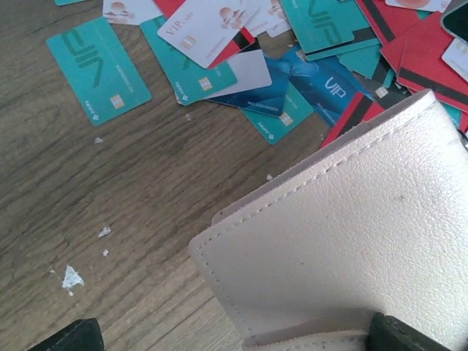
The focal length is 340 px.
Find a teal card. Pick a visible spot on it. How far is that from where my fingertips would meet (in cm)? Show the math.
Where the fingertips would meet: at (234, 338), depth ~ 9.5 cm
Teal card: at (108, 85), depth ~ 28.5 cm
Forward = object depth - fingertip depth = 28.5 - 9.5 = 19.0 cm
Right of the fingertips ~ -10.5 cm
Down from the fingertips ~ -14.2 cm
Straight-line distance = sqrt(forward**2 + right**2 + down**2) = sqrt(19.0**2 + (-10.5)**2 + (-14.2)**2) = 25.9 cm
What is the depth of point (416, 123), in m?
0.077
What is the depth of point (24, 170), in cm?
26.6
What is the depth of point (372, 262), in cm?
8.7
